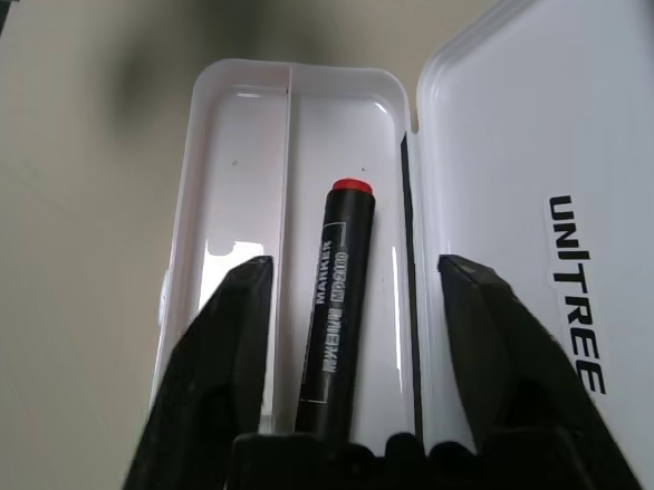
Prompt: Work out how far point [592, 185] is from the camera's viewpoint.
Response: 11.7 cm.

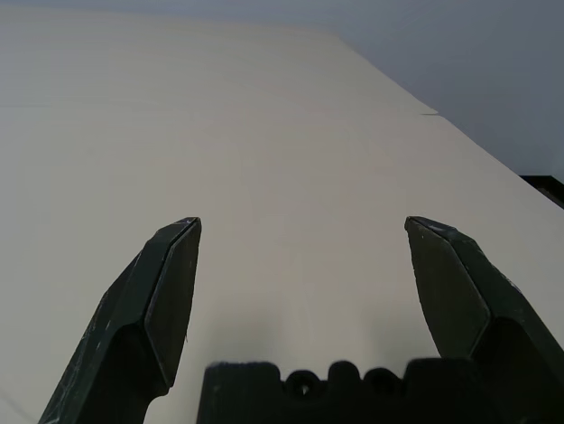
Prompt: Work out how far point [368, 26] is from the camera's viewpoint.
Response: 81.8 cm.

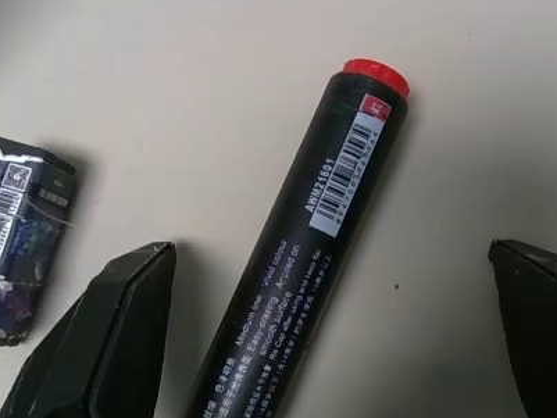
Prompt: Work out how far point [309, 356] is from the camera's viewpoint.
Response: 12.0 cm.

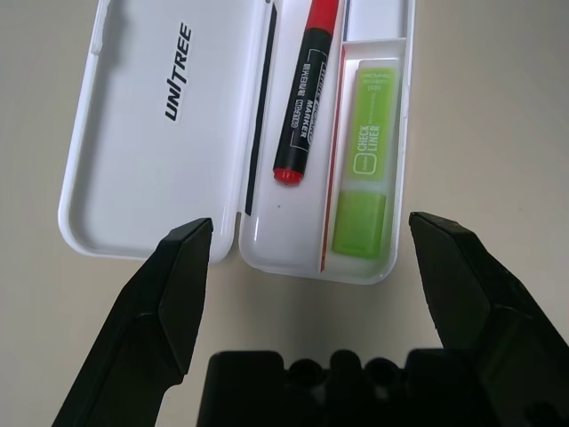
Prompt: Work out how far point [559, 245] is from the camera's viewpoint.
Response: 17.0 cm.

